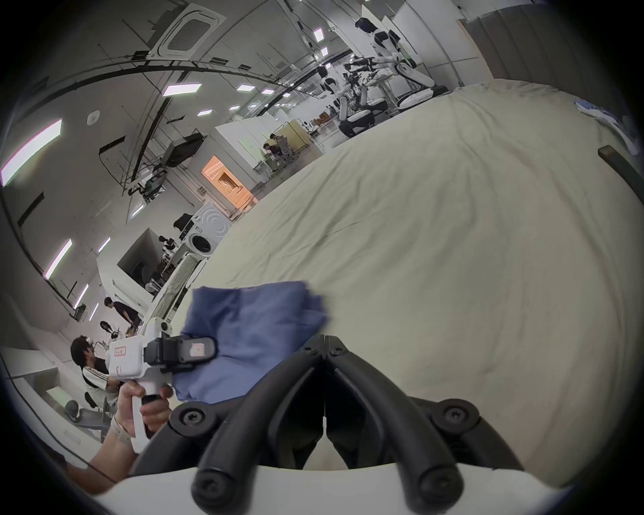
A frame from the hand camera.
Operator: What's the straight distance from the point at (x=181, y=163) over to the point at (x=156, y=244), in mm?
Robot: 3663 millimetres
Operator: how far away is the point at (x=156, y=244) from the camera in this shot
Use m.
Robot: 5.467 metres
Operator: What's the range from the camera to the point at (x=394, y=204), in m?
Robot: 0.264 metres
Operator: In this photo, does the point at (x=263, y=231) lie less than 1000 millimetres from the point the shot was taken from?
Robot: yes
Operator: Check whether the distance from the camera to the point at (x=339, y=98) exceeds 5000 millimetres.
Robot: no
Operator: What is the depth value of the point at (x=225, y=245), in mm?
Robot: 945 millimetres
